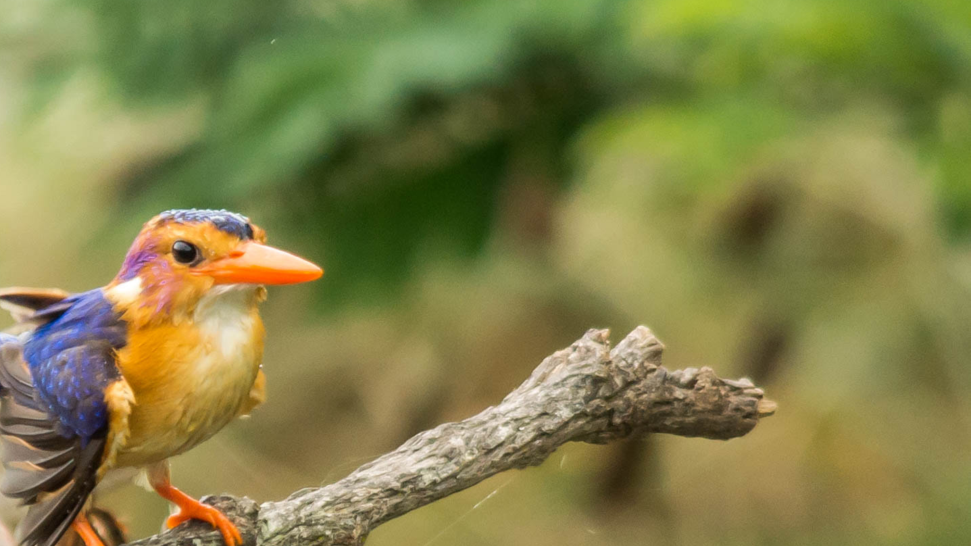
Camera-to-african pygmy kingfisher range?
37.0 cm
